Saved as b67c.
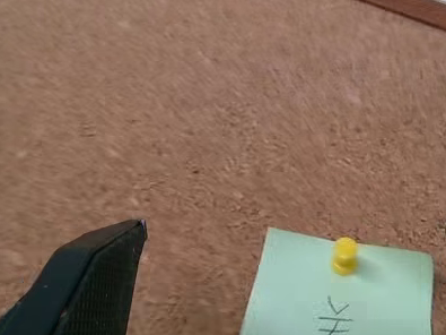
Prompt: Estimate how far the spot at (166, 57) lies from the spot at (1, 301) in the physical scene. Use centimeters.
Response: about 12.2 cm

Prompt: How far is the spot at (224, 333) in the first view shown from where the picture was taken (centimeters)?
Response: about 12.3 cm

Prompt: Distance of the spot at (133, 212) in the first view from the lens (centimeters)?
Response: about 15.2 cm

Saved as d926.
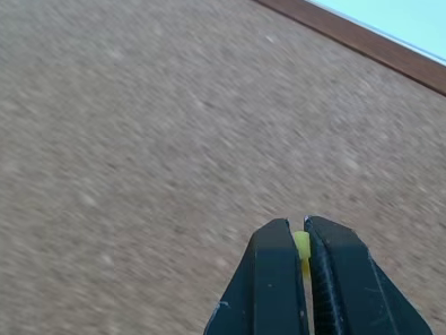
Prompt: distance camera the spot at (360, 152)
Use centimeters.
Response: about 17.1 cm

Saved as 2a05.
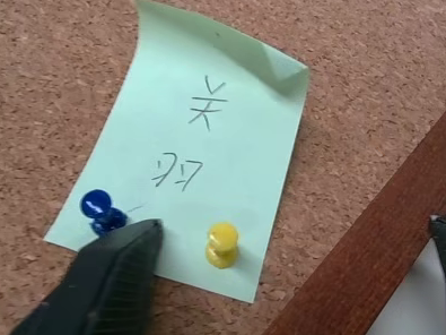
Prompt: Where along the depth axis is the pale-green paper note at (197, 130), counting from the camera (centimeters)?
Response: about 12.7 cm

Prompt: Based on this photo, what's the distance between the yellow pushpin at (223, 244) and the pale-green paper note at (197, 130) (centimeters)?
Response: about 4.0 cm

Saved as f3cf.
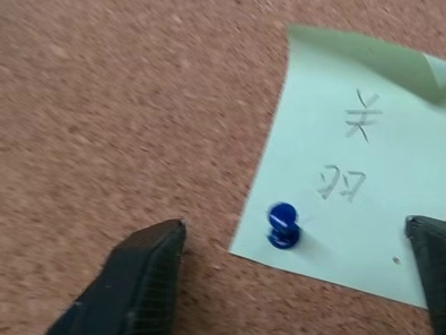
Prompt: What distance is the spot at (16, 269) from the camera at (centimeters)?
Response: about 10.8 cm

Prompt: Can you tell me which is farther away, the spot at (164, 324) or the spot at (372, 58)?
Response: the spot at (372, 58)

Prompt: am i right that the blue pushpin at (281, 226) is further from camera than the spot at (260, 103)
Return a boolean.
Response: false

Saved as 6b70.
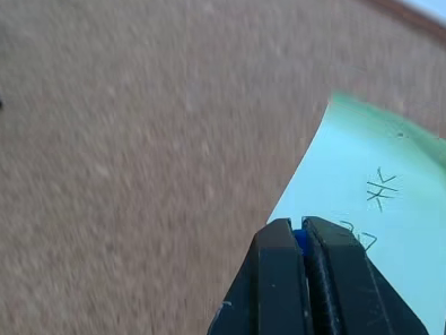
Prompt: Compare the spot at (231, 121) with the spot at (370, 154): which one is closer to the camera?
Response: the spot at (370, 154)

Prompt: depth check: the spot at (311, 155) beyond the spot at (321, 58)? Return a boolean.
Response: false

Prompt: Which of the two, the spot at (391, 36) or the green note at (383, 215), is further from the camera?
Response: the spot at (391, 36)

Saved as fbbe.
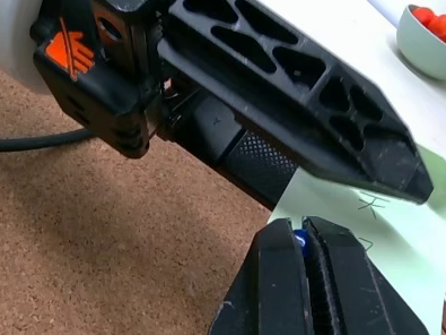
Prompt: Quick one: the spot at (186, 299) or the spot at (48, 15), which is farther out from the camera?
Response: the spot at (186, 299)

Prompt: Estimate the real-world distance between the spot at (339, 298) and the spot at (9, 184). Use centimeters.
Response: about 17.0 cm

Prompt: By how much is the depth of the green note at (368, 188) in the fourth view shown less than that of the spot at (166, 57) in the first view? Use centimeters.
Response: 8.8 cm

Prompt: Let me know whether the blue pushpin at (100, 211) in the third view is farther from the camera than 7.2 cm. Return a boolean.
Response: true

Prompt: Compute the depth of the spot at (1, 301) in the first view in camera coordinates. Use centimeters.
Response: about 13.7 cm

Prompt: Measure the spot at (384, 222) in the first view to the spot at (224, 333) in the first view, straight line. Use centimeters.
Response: about 6.2 cm

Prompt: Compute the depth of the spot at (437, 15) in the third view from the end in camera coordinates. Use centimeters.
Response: about 15.9 cm

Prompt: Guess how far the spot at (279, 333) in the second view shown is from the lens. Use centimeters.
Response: about 6.2 cm

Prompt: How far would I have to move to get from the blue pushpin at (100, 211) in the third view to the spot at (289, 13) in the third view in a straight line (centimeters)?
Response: about 10.2 cm

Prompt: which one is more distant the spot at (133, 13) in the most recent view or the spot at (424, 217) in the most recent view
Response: the spot at (424, 217) in the most recent view

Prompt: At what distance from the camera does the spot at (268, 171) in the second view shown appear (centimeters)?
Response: about 16.5 cm

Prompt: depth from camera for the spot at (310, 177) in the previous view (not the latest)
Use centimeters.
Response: about 14.5 cm

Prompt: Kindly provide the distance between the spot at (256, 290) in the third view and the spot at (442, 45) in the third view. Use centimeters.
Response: about 12.0 cm

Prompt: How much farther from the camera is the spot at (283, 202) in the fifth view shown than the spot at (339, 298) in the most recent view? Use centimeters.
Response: 8.0 cm

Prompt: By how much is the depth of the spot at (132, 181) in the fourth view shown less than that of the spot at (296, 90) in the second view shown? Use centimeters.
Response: 7.4 cm

